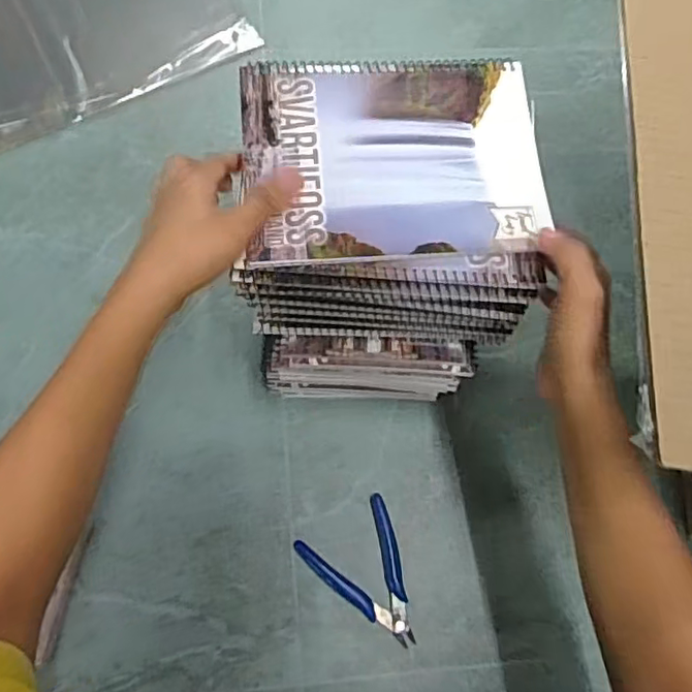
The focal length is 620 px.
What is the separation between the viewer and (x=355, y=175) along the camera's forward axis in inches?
16.20

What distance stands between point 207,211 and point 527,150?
222mm

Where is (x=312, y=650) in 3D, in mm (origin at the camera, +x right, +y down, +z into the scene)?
(-29, 262, 537)

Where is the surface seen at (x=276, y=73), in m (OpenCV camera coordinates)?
(-0.048, -0.186, 0.427)

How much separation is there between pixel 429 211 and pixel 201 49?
1.529 feet

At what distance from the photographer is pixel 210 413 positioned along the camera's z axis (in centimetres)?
59.7

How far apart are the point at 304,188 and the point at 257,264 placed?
6.0 cm

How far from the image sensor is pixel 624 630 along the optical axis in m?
0.367

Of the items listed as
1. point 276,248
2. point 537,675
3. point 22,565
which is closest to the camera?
point 22,565

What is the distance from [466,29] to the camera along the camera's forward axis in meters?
0.791

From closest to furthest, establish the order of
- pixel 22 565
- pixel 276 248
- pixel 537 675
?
pixel 22 565 < pixel 276 248 < pixel 537 675

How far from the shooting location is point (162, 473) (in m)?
0.575

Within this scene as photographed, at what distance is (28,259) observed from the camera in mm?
641

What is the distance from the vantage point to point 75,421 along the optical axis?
351mm

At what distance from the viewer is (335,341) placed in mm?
494

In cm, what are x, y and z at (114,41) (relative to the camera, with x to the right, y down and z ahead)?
(-27.6, -36.2, 74.2)

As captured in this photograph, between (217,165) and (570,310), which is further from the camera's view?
(217,165)

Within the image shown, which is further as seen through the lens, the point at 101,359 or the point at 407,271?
the point at 407,271

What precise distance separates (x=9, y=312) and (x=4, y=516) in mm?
359

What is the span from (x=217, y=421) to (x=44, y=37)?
0.511 metres

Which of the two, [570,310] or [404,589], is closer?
[570,310]

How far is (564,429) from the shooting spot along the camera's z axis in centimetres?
39.6

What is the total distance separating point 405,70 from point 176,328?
0.337 metres
